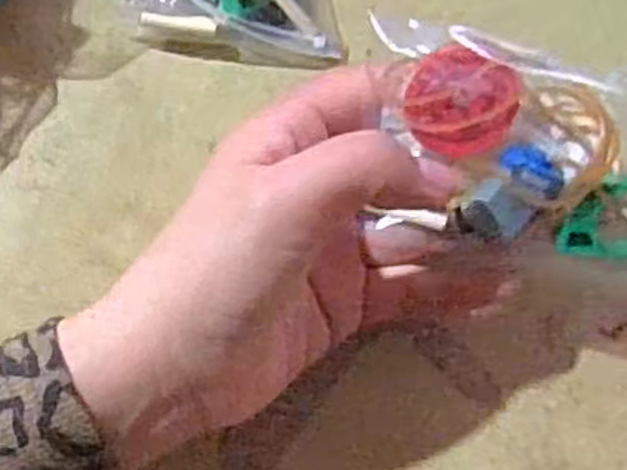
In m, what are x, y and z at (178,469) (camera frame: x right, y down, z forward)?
(-0.052, 0.090, 0.313)

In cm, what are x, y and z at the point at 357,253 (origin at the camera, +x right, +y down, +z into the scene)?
(1.2, 0.7, 30.8)

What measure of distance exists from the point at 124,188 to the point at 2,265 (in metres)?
0.059

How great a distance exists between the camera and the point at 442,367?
0.331 metres

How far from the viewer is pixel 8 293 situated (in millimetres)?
316

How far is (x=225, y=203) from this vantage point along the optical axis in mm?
247

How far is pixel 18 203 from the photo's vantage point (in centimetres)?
32.2

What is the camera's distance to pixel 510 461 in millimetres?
331

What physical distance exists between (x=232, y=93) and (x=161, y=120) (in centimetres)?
3.0

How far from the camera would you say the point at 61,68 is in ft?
1.096

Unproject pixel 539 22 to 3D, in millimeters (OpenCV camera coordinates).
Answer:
(80, -80, 364)

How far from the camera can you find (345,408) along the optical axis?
325 millimetres

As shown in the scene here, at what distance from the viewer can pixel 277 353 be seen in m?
0.285

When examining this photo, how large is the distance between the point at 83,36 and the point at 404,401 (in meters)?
0.193

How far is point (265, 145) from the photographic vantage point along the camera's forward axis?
0.272m
